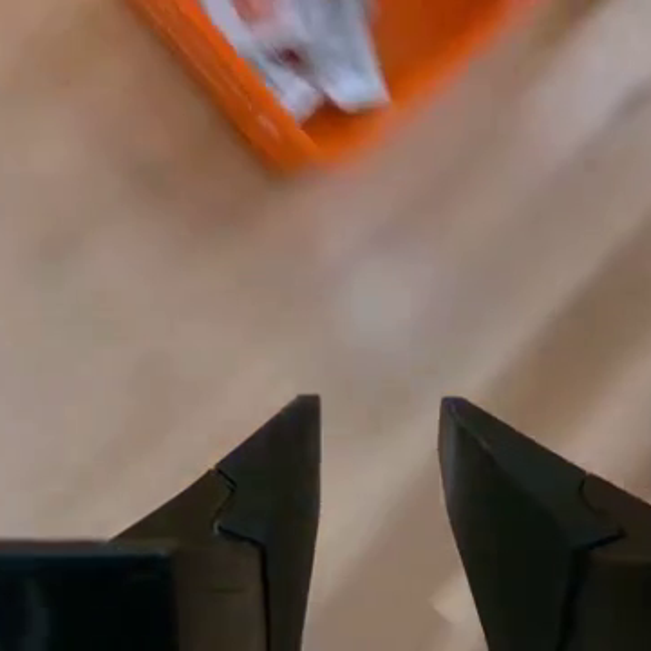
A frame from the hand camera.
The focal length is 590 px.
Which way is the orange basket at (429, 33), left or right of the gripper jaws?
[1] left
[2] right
2
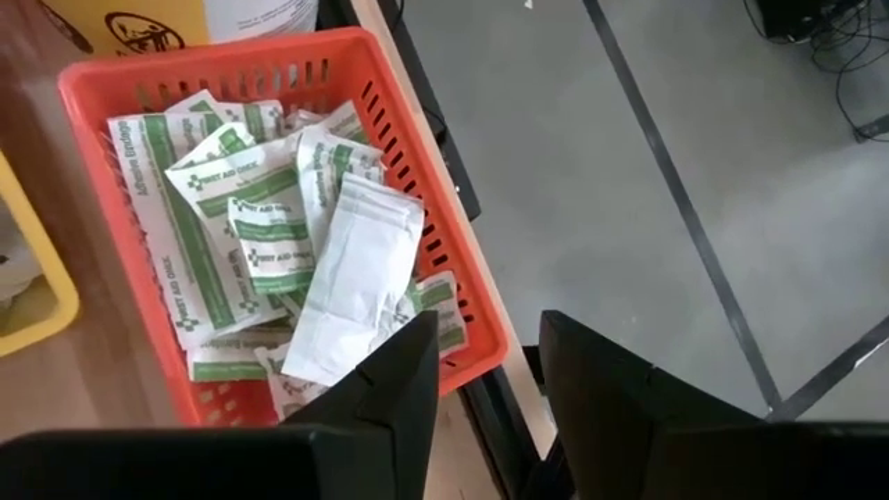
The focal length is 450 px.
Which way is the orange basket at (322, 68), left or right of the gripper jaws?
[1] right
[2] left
2
